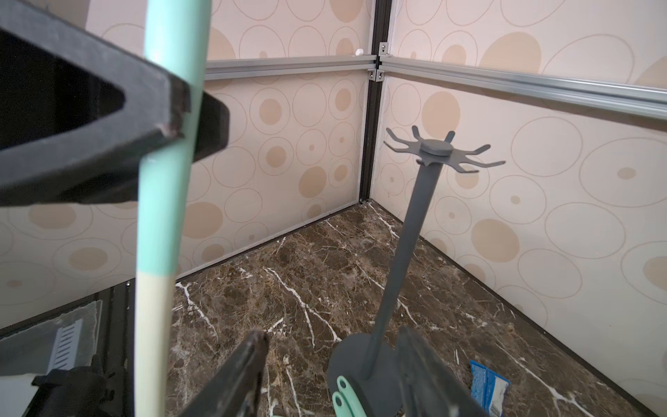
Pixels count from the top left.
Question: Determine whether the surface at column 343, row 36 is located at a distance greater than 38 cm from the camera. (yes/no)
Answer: yes

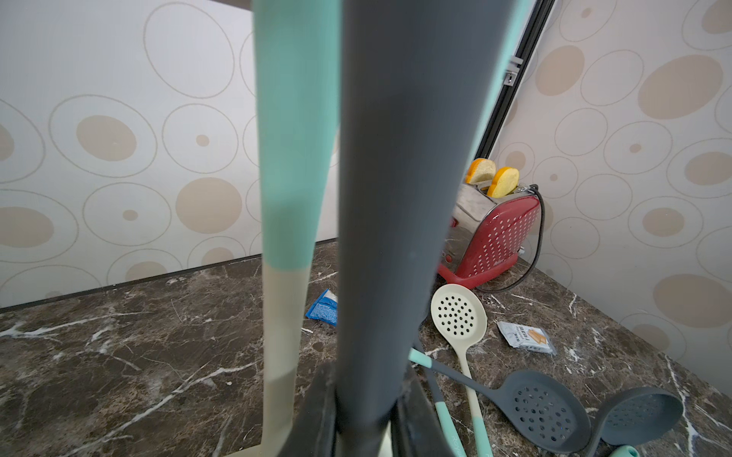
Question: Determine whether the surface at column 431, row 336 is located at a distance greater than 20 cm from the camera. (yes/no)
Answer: yes

